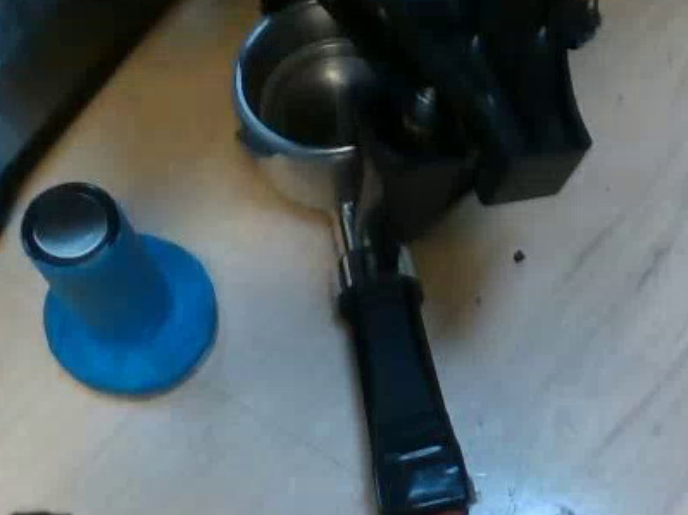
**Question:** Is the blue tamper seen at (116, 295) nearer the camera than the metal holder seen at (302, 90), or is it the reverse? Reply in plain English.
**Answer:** Of the metal holder seen at (302, 90) and the blue tamper seen at (116, 295), the one nearer the lens is the blue tamper.

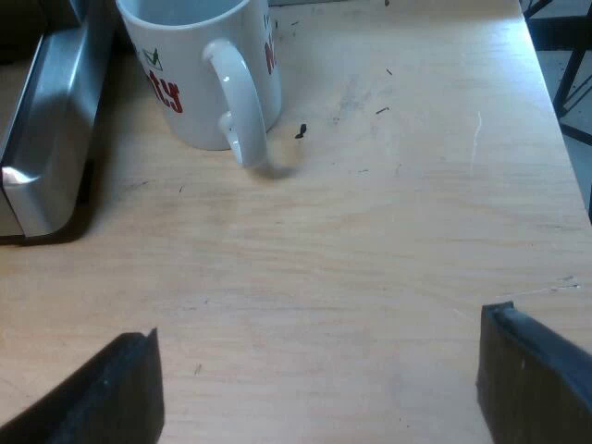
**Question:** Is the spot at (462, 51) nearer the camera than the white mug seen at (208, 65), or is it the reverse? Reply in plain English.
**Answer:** Of the white mug seen at (208, 65) and the spot at (462, 51), the one nearer the lens is the white mug seen at (208, 65).

